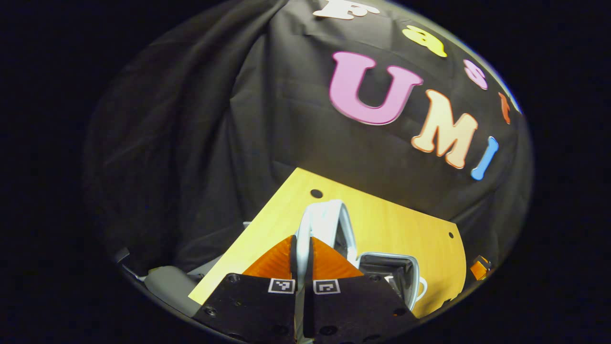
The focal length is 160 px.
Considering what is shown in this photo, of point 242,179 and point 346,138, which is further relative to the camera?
point 242,179

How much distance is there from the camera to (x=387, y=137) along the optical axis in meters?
0.53

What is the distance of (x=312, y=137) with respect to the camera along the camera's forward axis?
2.144 feet

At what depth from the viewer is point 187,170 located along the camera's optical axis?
1.753 ft

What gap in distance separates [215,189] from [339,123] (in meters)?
0.73

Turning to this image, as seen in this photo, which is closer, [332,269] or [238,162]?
[332,269]

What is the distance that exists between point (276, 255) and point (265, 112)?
0.68 meters

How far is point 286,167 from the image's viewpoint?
2.634 ft

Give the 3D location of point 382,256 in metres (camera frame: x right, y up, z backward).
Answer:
(0.217, -0.259, -0.328)

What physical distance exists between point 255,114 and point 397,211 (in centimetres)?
85.3

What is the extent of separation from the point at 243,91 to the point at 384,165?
0.75 m

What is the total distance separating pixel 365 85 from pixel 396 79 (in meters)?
0.13

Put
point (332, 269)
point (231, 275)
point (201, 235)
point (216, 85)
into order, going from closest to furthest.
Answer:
point (231, 275) → point (332, 269) → point (216, 85) → point (201, 235)

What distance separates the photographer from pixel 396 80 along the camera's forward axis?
379 millimetres

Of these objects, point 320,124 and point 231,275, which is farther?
point 320,124

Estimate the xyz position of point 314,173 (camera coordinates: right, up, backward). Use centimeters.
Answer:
(5.0, 0.7, -76.3)

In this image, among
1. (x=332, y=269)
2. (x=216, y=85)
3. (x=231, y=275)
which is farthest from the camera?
(x=216, y=85)

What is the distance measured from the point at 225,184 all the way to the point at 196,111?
0.49m

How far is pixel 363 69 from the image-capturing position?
0.41 m

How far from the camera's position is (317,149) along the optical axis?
0.68 metres

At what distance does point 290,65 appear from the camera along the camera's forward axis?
19.09 inches

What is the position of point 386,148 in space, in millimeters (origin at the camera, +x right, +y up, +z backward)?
(339, 122, -562)

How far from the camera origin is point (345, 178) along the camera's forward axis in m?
0.72
